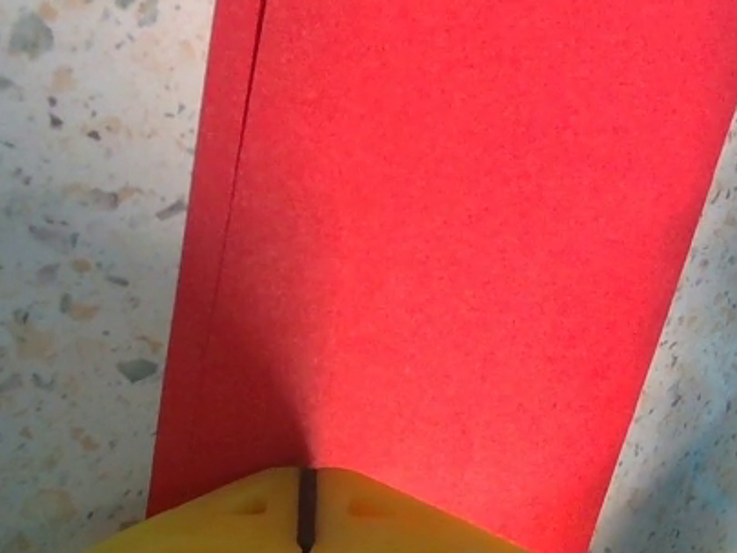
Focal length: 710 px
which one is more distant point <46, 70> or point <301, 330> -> point <301, 330>
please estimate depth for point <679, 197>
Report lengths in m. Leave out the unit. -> 0.132
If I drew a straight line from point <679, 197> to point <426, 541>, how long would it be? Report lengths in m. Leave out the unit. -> 0.088
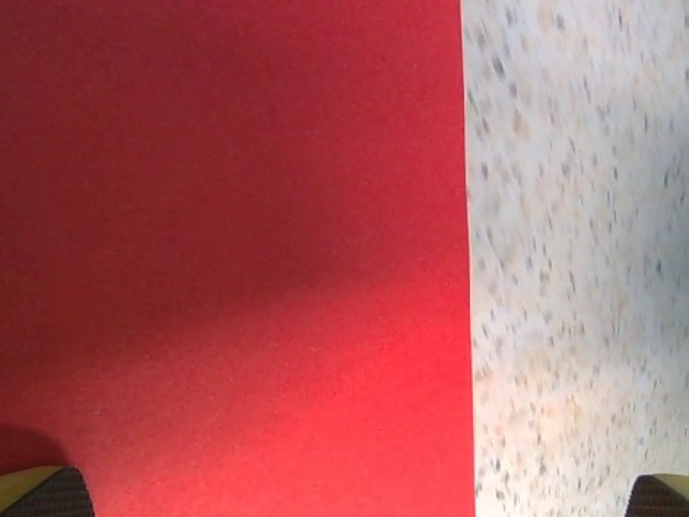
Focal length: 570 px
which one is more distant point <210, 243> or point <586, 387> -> point <586, 387>
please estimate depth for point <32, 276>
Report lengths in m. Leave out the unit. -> 0.086
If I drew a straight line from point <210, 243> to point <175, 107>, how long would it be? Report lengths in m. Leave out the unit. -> 0.024
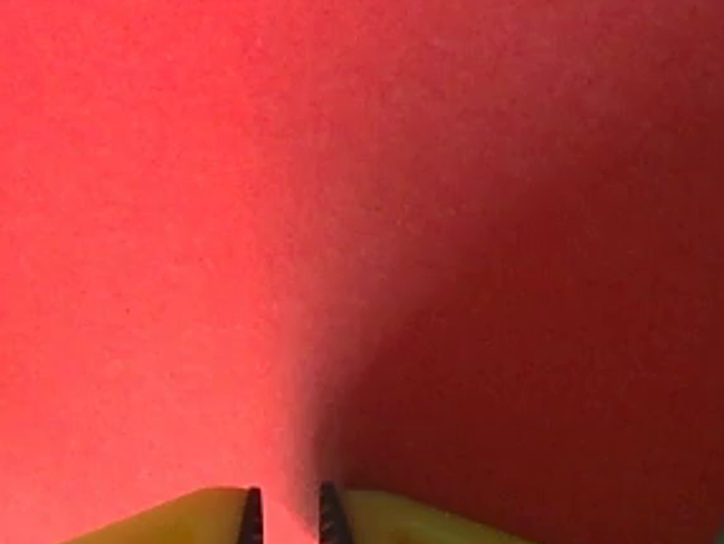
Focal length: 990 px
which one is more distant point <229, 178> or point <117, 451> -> point <117, 451>
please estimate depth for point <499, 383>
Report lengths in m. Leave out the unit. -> 0.081
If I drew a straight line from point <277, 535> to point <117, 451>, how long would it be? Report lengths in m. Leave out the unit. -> 0.027
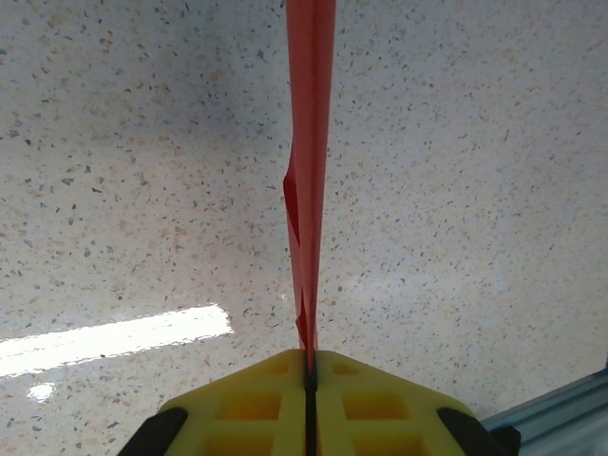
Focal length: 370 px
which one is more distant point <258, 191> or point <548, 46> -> point <548, 46>
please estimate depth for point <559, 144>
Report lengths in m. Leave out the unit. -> 0.301
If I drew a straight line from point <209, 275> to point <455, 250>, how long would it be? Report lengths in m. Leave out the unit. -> 0.181
